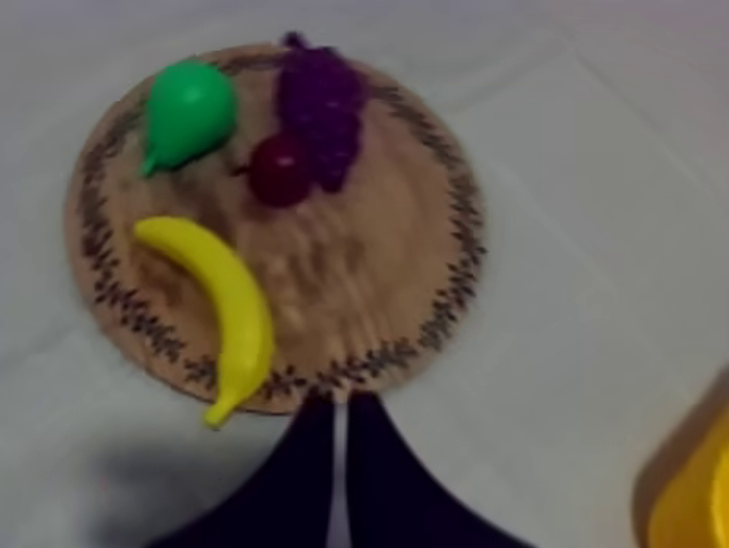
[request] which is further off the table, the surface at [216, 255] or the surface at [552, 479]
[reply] the surface at [216, 255]
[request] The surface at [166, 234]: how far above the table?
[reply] 2.9 centimeters
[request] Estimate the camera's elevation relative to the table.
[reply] 38.2 centimeters
